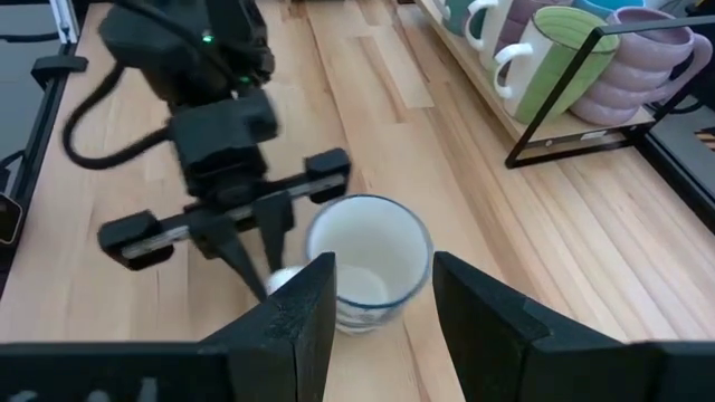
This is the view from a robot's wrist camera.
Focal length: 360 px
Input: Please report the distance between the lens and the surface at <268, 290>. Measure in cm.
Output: about 24.2 centimetres
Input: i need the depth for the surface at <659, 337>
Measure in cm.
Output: about 33.9 centimetres
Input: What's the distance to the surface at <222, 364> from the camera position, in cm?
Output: about 3.4 centimetres
